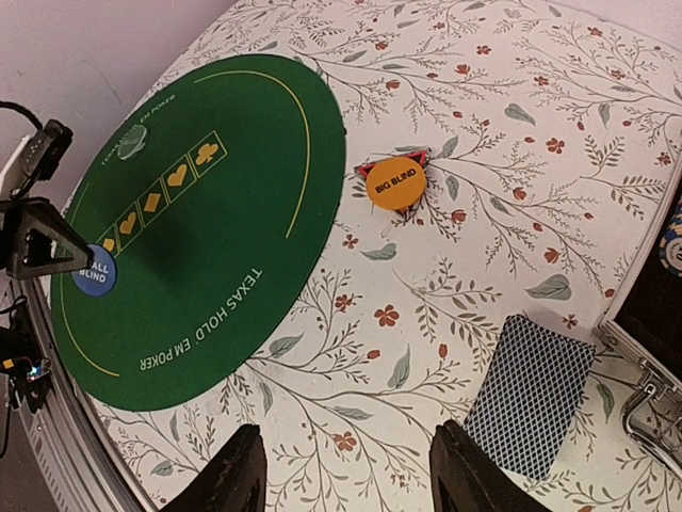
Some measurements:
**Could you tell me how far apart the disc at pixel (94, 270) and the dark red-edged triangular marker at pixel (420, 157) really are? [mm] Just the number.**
299

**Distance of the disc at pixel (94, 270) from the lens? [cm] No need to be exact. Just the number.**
27

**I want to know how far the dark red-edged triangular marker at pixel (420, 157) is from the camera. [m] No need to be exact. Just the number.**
0.29

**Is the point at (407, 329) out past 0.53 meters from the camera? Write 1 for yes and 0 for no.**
0

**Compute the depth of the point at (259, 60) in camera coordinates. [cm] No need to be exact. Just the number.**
44

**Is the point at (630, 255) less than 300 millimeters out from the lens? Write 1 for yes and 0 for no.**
1

